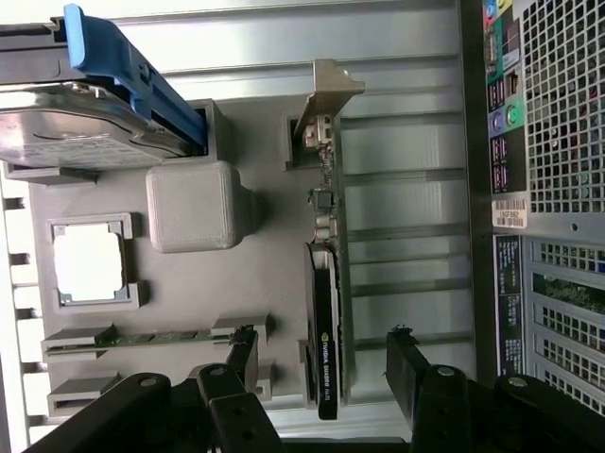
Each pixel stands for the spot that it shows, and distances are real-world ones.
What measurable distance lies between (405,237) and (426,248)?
18 millimetres

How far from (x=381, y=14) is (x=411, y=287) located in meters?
0.192

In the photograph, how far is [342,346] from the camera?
0.624 feet

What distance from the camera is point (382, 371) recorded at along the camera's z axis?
0.270 meters

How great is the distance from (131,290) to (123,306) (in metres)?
0.012

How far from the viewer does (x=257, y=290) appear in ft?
0.857

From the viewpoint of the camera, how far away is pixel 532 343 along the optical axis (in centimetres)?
24.5

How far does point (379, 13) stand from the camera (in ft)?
0.836

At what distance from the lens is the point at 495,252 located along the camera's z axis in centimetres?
25.0

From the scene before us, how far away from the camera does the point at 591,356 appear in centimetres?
19.5

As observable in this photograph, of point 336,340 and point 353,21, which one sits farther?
point 353,21

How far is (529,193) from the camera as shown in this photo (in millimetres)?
207

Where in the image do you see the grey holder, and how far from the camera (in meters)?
(275, 244), 0.260 meters

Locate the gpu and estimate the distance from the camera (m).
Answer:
(327, 311), 0.186 m

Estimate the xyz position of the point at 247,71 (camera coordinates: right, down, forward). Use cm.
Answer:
(-3.8, -11.2, 25.8)

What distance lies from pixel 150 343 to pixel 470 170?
9.39 inches

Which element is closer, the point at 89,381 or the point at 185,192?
the point at 185,192

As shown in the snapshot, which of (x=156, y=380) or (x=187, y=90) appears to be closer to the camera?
(x=156, y=380)

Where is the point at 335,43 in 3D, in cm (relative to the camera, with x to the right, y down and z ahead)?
(2.3, -13.0, 25.6)

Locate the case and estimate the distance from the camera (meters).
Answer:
[558,114], 0.181 meters
